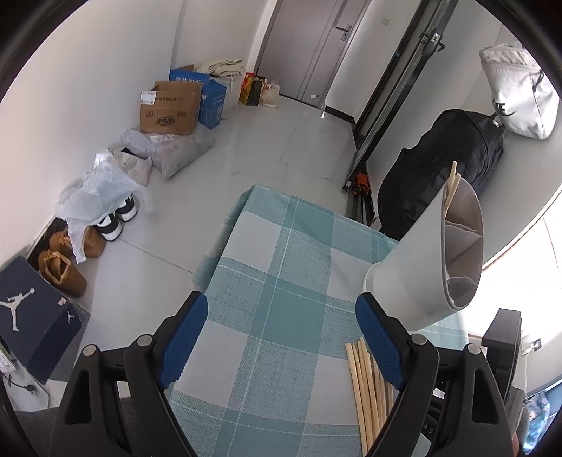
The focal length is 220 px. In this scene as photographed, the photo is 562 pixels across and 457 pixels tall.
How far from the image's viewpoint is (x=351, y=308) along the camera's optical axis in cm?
23.9

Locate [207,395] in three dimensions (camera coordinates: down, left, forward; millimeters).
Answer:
(132, 61, 141)

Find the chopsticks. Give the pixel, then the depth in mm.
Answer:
[365, 380], 185 mm

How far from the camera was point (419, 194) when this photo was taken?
45.9 cm

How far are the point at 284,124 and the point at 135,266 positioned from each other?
4.689 ft

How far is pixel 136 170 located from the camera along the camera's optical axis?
0.727 metres

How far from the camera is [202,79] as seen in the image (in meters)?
0.822

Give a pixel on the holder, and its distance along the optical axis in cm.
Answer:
[429, 260], 15.8 cm

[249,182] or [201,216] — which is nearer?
[201,216]

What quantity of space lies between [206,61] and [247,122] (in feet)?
1.869

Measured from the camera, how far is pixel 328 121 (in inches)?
74.36

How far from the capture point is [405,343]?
6.6cm

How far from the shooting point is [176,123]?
791 millimetres

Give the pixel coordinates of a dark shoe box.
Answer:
[32, 316]

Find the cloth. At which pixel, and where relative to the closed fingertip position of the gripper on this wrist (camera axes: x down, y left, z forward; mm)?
(281,281), offset (11, -2, 103)

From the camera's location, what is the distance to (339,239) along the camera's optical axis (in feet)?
0.991

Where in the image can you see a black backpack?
(450,162)

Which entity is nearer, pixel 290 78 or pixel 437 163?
pixel 437 163

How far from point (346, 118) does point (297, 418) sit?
101.71 inches

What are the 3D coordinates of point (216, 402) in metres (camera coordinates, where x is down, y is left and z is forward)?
(0.138, 0.054, 0.140)

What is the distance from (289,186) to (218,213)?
402 millimetres

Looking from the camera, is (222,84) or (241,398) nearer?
(241,398)
